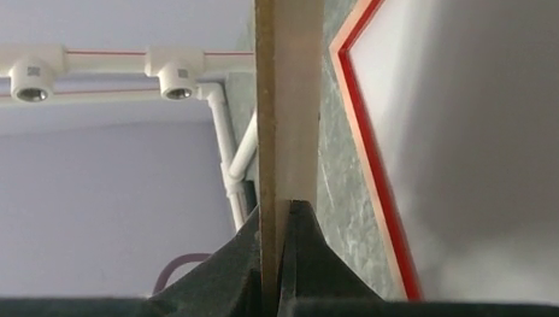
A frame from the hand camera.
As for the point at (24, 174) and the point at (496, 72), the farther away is the point at (24, 174).
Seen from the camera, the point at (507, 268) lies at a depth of 34.3 cm.
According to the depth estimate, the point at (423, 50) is 40.8 cm from the camera.
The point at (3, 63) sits 51.7 cm from the camera.
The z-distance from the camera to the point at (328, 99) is 58.6 cm.
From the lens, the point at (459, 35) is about 36.5 cm away.
